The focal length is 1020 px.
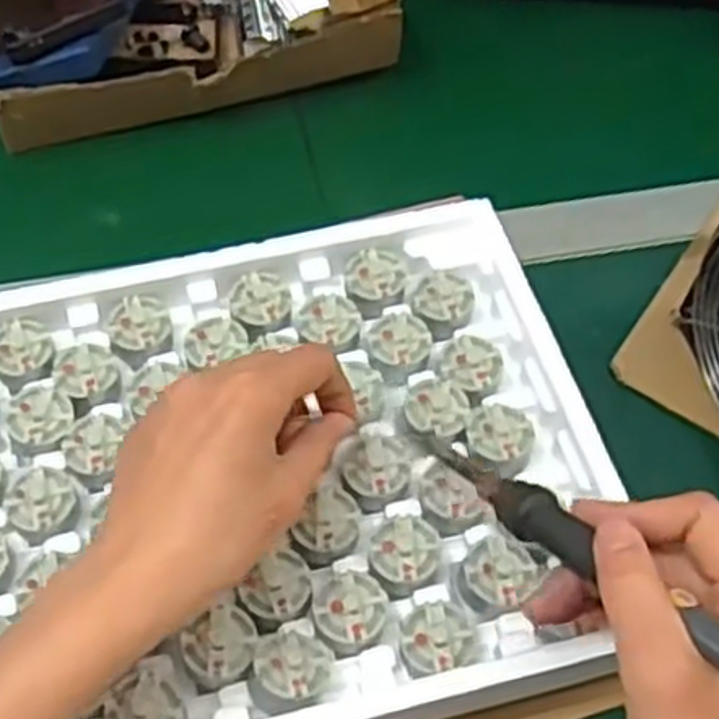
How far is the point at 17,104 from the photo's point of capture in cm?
60.3

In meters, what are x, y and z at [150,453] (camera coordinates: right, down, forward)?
(-0.082, 0.037, 0.397)

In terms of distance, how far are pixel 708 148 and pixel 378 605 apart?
500 millimetres

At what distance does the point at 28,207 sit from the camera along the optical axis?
0.696 metres

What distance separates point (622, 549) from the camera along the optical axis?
0.364 m

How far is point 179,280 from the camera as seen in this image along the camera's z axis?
0.521 meters

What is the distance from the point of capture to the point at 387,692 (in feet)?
1.374

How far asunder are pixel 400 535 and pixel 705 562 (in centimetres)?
13.3

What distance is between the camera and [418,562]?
0.446 m

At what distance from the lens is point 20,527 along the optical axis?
17.92 inches

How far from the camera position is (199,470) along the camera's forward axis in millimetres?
375

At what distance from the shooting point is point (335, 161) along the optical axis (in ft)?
2.518

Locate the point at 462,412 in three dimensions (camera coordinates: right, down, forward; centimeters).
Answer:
(4.9, 2.5, 49.0)

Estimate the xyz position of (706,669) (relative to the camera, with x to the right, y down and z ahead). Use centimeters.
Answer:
(11.4, 10.2, 34.2)

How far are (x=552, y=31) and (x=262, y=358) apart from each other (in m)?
0.467

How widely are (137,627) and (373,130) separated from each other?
50.4 cm

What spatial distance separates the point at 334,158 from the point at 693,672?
509 mm
